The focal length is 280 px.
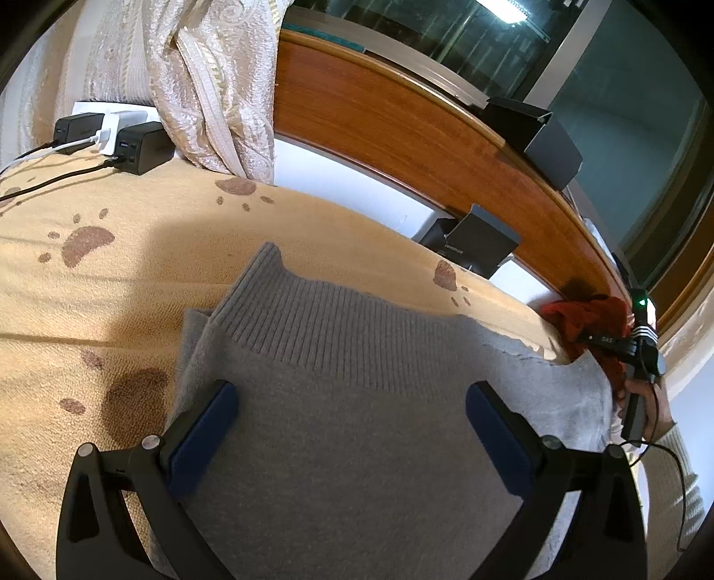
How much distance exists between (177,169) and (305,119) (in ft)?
0.452

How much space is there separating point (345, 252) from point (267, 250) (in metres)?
0.091

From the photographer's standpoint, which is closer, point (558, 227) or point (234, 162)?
point (234, 162)

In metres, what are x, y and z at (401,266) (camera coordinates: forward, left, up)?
(0.259, -0.049, 0.034)

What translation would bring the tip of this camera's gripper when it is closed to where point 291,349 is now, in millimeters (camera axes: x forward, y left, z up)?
(1, 29, 11)

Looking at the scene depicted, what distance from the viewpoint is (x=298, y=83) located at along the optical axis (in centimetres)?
19.9

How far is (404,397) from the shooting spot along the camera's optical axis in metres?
0.145

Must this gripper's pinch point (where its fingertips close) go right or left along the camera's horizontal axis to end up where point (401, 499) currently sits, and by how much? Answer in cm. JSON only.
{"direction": "right", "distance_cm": 2.4}

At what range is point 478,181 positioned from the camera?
26.1cm

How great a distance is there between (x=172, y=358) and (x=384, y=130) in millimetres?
262

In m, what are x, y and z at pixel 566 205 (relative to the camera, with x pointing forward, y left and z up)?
(0.258, -0.282, 0.126)

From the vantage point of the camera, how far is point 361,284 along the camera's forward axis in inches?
8.41

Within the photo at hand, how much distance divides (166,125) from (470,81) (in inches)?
14.95

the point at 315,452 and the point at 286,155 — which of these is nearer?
the point at 315,452

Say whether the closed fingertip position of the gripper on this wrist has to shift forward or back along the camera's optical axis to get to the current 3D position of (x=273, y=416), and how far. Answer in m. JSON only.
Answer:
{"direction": "back", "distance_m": 0.025}

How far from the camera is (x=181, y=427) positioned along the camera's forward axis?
0.067 metres

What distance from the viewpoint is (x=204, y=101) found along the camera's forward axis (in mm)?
155

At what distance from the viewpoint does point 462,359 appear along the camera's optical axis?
19.3 cm

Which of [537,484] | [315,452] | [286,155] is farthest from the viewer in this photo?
[286,155]

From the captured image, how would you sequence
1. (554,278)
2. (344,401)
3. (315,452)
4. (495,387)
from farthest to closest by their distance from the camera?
(554,278), (495,387), (344,401), (315,452)

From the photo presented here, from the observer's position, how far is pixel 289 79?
195mm

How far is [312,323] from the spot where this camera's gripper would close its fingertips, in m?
0.036

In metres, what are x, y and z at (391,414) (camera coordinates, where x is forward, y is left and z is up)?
(0.133, -0.021, -0.059)

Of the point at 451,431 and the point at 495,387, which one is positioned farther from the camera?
the point at 495,387

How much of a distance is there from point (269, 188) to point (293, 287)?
0.143 meters

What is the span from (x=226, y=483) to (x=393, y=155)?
0.295 metres

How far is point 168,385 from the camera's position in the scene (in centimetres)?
10.2
